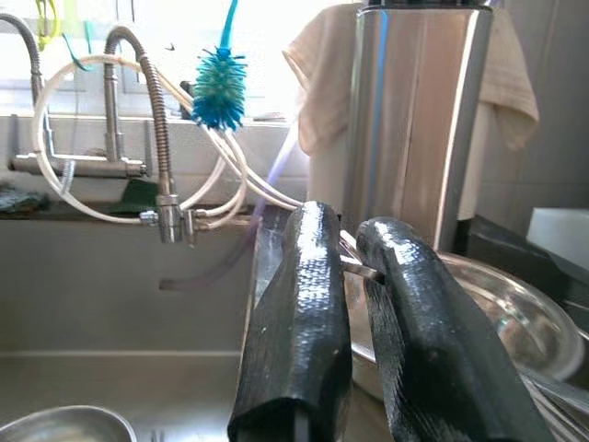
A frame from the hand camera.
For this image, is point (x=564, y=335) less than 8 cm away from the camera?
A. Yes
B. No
B.
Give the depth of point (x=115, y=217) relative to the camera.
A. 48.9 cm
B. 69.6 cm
A.
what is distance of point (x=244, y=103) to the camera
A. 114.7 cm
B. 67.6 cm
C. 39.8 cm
C.
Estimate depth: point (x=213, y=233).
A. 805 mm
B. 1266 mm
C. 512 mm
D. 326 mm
C.
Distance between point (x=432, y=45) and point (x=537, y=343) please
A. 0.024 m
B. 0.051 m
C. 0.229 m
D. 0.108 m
C.
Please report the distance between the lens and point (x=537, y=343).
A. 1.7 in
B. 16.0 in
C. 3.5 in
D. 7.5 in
D.
